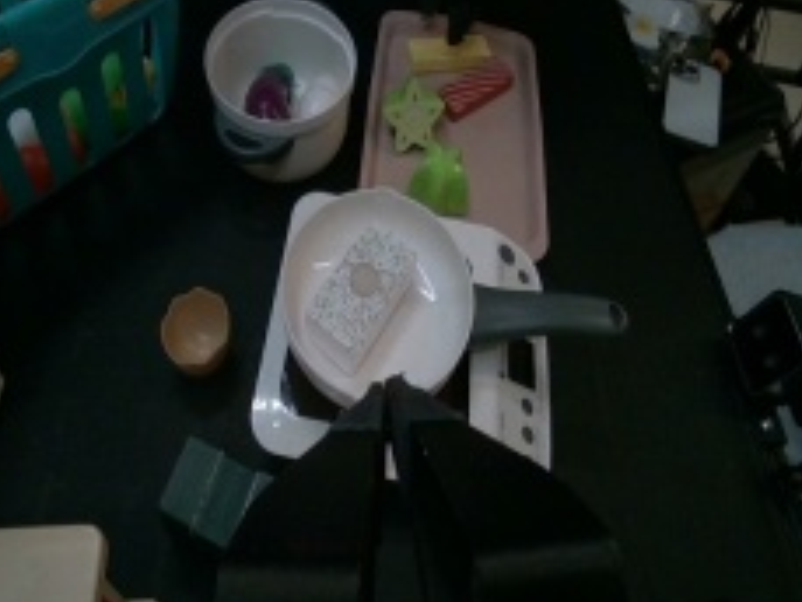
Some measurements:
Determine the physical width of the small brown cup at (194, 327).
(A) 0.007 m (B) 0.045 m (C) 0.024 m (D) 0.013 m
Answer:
B
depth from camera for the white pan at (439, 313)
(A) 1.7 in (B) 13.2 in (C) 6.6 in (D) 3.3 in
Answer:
B
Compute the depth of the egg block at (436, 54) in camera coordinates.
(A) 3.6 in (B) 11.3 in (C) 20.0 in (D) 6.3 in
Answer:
C
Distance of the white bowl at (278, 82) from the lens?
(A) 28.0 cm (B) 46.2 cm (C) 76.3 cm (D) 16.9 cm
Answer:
B
